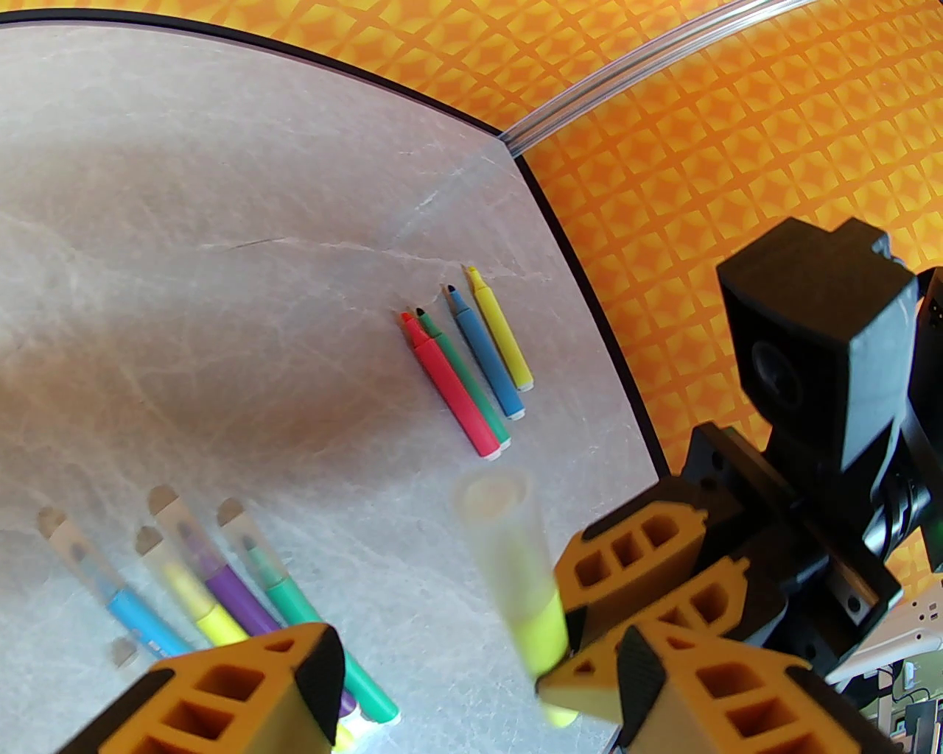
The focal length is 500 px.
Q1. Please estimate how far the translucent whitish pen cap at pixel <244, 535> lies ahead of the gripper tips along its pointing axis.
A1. 0.099m.

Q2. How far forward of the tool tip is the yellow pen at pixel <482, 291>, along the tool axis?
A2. 0.363m.

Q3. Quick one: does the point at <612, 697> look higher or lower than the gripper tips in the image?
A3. Lower.

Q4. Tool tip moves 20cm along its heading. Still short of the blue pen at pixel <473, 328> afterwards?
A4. Yes.

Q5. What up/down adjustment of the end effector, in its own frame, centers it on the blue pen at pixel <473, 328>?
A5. Down by 0.051m.

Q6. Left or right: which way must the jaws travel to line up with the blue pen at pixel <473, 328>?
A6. Right.

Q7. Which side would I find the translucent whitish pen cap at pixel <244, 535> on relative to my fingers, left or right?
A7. Left.

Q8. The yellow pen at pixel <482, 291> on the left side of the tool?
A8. No.

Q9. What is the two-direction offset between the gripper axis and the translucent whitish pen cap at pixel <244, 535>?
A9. Left by 0.096m / down by 0.071m.

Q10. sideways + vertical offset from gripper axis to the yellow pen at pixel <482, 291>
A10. Right by 0.034m / down by 0.033m.

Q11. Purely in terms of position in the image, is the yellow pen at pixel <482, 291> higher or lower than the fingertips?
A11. Higher.

